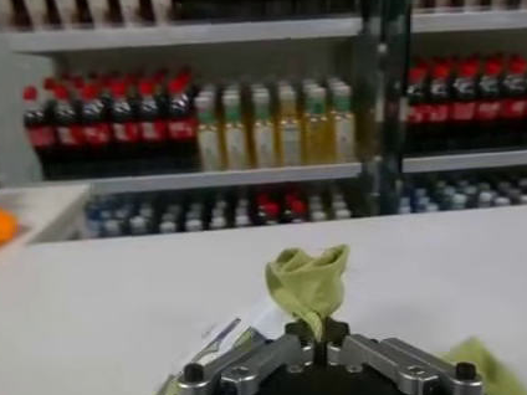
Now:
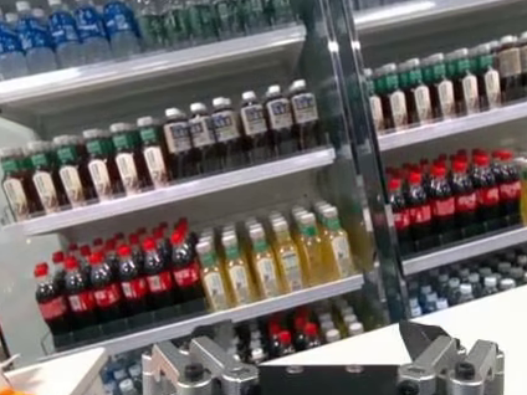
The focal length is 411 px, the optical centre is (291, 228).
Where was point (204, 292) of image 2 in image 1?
[197, 150]
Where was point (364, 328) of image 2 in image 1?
[351, 215]
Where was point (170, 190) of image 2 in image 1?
[175, 31]
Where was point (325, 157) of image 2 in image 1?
[349, 27]
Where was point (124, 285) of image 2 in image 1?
[117, 126]
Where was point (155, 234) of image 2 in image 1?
[155, 78]
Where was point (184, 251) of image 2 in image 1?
[182, 102]
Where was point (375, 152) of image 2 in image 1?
[406, 33]
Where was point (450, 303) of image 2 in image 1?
[441, 209]
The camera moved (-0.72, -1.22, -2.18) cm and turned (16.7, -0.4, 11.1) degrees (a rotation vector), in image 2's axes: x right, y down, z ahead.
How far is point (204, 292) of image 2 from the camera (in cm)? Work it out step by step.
Match in image 1: (197, 150)
Lens distortion: small
With the camera's turn undone = (197, 150) rotated by (-16.7, 0.4, -11.1) degrees = (199, 289)
Shift in x = 199 - 204 = -5 px, too small to triangulate
Depth by eye ≈ 112.3 cm
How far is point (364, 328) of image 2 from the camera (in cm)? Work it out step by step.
Match in image 1: (351, 215)
Lens distortion: small
With the camera's turn undone = (351, 215) rotated by (-16.7, 0.4, -11.1) degrees = (364, 324)
Shift in y = 324 - 328 = -4 px, too small to triangulate
Depth by eye ≈ 122.2 cm
